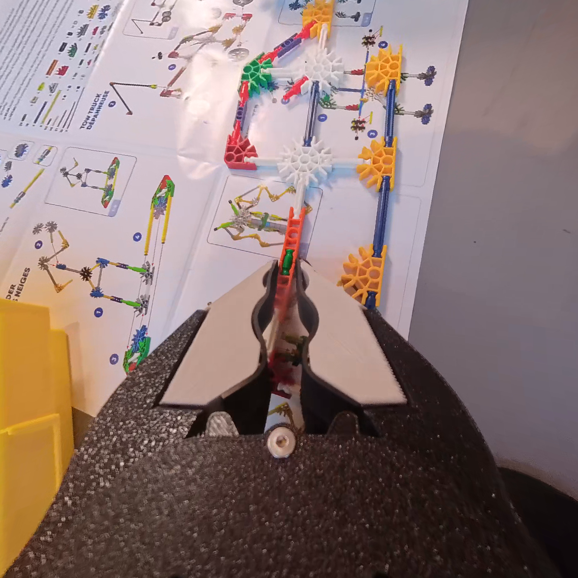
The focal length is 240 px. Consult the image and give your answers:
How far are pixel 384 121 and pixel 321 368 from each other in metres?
0.180

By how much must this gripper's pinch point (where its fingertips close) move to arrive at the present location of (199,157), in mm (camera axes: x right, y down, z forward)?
(-68, -85, 31)

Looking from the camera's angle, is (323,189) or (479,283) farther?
(323,189)

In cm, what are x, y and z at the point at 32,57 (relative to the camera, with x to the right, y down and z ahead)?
(-24.2, -21.9, 22.9)

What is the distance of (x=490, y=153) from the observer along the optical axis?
0.508 feet

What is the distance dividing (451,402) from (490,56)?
0.238 metres

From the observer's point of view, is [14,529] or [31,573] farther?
[14,529]

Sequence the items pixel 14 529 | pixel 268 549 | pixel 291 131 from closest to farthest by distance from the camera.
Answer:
pixel 268 549 → pixel 14 529 → pixel 291 131

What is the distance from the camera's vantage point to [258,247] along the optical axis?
6.43 inches

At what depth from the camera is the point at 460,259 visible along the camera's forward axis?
14.5 centimetres

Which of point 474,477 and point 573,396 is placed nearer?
point 474,477

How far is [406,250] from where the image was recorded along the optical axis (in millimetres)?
150

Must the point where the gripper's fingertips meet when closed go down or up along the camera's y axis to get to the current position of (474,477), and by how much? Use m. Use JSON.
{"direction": "down", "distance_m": 0.054}

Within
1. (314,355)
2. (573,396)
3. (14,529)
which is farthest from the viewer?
(573,396)

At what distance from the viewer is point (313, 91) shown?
17.6 centimetres

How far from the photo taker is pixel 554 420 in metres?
0.122

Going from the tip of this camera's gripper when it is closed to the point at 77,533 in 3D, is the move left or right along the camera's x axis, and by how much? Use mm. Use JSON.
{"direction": "left", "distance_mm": 36}

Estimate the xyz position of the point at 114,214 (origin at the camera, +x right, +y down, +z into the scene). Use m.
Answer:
(-0.131, -0.056, 0.183)

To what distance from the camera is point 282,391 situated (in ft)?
0.469

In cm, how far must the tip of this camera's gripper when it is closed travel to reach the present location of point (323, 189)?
6.0

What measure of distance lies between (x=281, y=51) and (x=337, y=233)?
155mm

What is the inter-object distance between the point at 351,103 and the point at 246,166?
0.090 meters

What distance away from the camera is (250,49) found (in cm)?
19.8

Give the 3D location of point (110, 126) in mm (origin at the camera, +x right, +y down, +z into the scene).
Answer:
(-147, -134, 200)

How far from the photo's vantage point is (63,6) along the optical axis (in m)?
0.238

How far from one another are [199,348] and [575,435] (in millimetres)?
184

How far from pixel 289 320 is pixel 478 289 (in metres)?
0.111
